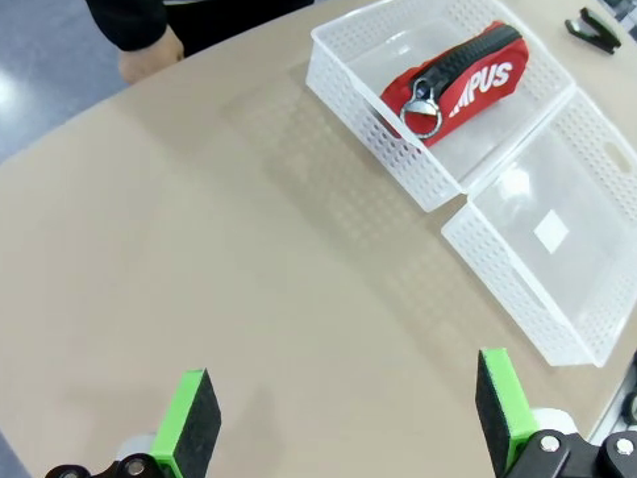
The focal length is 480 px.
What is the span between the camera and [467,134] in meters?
0.54

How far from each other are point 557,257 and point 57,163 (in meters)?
0.54

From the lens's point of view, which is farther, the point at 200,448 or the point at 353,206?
the point at 353,206

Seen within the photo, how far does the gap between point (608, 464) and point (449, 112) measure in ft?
1.45

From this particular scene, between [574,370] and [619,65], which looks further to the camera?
[619,65]

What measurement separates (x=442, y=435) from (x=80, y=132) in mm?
445

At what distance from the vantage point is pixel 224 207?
1.396 ft

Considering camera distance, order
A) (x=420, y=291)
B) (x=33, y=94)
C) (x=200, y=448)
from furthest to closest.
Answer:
(x=33, y=94), (x=420, y=291), (x=200, y=448)

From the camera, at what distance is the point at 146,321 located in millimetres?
372

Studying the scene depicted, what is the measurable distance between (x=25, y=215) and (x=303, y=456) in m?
0.32

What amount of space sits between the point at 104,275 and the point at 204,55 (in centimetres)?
25.9

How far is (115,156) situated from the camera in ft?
1.36

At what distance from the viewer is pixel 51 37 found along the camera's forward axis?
1459mm

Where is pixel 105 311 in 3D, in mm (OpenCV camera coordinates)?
(-175, 60, 365)

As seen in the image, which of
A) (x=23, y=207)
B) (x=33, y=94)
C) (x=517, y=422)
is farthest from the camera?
(x=33, y=94)

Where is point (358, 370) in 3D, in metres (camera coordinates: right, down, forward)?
(0.036, 0.115, 0.407)

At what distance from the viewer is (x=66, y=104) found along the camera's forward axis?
1.39 metres

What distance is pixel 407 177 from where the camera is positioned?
46.7cm

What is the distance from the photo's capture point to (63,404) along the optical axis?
32.8cm

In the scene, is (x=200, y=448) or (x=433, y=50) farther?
(x=433, y=50)

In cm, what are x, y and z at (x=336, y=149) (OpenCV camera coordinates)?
(1.8, -9.1, 48.1)

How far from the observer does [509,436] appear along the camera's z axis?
3.68 inches

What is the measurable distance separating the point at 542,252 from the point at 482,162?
0.12 meters
